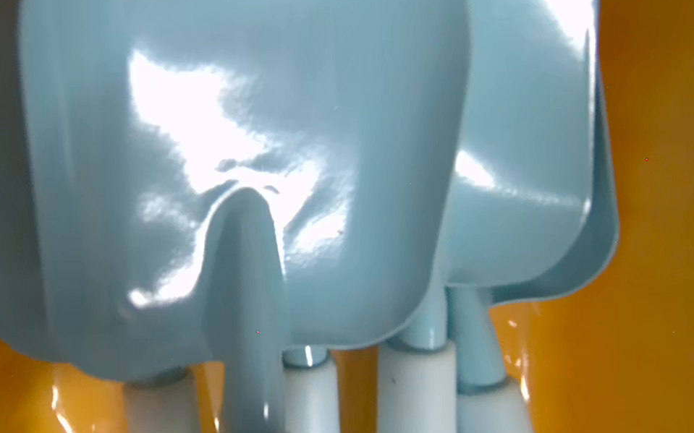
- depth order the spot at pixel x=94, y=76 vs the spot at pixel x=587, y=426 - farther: spot at pixel x=587, y=426
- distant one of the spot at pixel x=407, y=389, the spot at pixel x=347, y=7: spot at pixel x=407, y=389
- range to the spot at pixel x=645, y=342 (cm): 11.8
